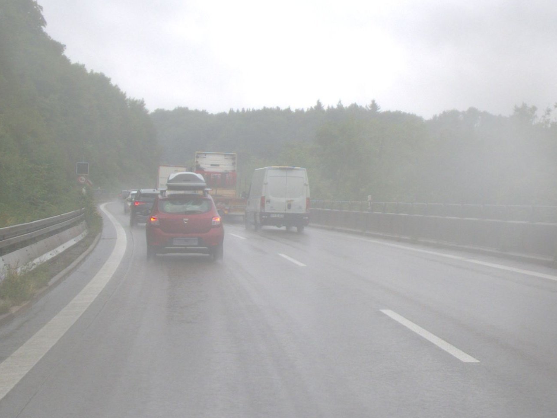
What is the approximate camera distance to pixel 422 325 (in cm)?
1709

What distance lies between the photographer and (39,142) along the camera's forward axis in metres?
62.5

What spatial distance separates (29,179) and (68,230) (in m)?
14.2

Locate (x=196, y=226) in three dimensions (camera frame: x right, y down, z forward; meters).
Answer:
(-1.76, 0.37, 31.88)

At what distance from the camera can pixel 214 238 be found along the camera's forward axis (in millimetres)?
31584

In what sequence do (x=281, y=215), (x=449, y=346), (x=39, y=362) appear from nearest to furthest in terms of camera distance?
(x=39, y=362) → (x=449, y=346) → (x=281, y=215)

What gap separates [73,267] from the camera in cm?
2701

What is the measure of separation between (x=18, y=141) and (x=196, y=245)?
2556 centimetres

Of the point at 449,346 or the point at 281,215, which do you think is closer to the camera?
the point at 449,346

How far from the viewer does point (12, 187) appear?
41.8 metres

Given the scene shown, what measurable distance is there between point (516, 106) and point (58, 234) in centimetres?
995

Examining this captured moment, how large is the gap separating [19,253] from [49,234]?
7.19 meters

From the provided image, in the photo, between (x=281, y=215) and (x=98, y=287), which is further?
(x=281, y=215)

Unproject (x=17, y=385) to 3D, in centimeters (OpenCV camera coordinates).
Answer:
(-206, 139, 1166)

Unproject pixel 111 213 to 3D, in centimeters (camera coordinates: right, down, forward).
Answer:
(-602, 16, 5339)

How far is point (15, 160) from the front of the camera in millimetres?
49167

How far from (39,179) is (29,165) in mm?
915

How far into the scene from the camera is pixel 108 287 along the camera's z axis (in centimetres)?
2371

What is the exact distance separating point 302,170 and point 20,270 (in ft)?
122

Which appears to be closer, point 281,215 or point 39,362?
point 39,362

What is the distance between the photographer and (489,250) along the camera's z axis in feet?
124

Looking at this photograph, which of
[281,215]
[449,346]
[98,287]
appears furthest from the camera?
[281,215]

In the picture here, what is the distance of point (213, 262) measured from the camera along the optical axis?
31647mm
